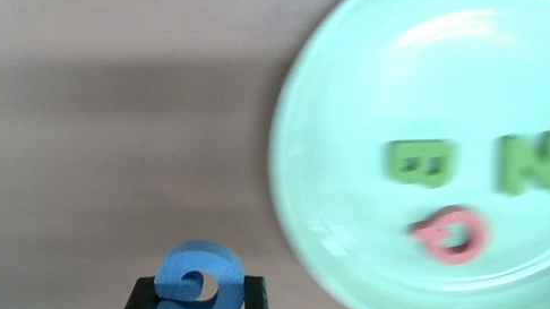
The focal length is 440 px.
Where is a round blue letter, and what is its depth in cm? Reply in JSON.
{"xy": [200, 288], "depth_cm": 14.6}
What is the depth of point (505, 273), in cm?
23.3
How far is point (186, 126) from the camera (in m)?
0.24
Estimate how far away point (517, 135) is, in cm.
21.9
